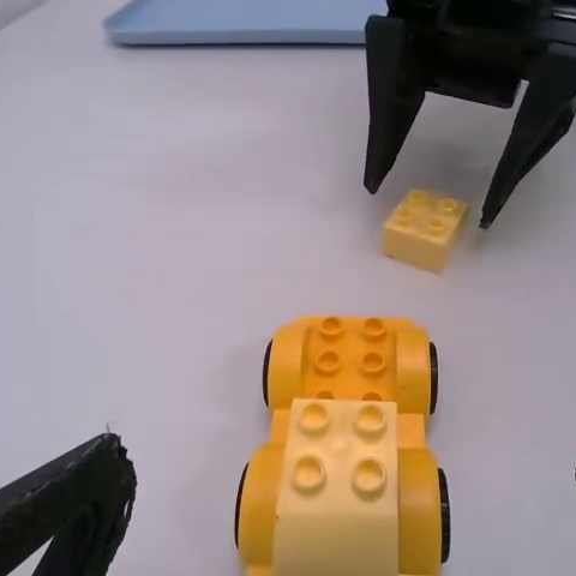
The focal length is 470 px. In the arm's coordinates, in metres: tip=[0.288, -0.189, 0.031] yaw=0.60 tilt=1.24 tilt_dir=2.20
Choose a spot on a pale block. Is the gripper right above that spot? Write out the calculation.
Pale block: pixel (339, 515)
Going straight down, the gripper lands at: (363, 521)
Error right in the image ≈ -0.006 m
Error up in the image ≈ 0.002 m
Image right, in the arm's axes = (cos(yaw), sin(yaw)) = (cos(0.60), sin(0.60)) = (0.825, 0.565)
Image up, in the arm's axes = (-sin(yaw), cos(yaw)) = (-0.565, 0.825)
Move = error right × image right + error up × image up = -0.006 × (0.825, 0.565) + 0.002 × (-0.565, 0.825) = (-0.006, -0.002) m
New position = tip + move = (0.288, -0.189) + (-0.006, -0.002) = (0.282, -0.191) m
Length of the move = √((-0.006)² + (-0.002)²) = 0.006 m
Lined up (within 0.02 m)? 0.006 < 0.02, so yes
